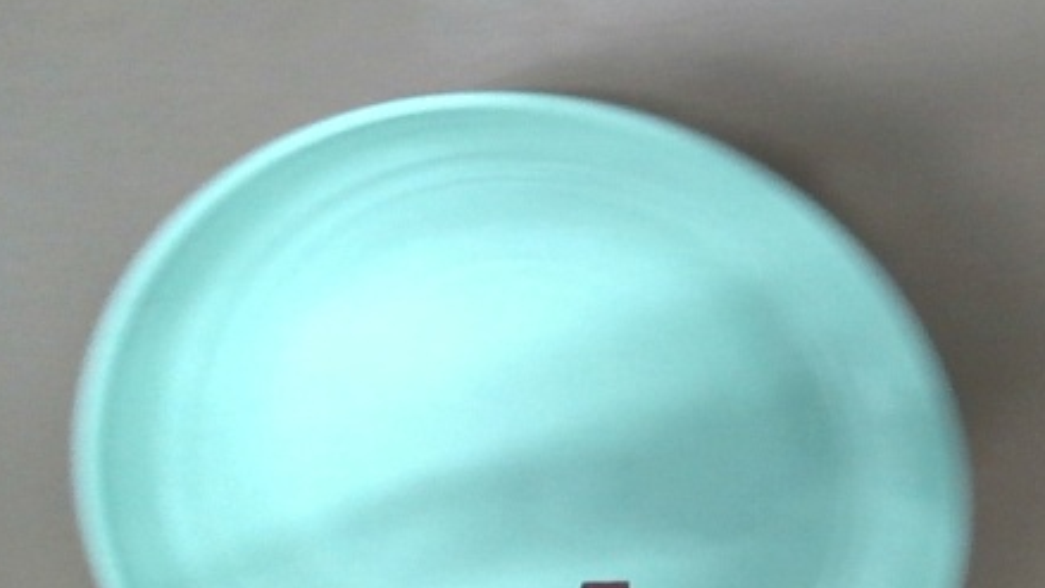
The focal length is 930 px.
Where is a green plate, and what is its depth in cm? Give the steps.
Position in the image: (467, 358)
Edge pixels: (74, 450), (954, 423)
Size in the image = sqrt((954 - 74)^2 + (450 - 423)^2) = 880 px
Physical size: about 19.2 cm
Distance from the camera = focal length * physical size / size in the image = 930 * 19.2 / 880 = 20.3 cm
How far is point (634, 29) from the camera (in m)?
0.197
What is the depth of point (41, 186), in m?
0.211
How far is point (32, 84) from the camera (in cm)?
20.3
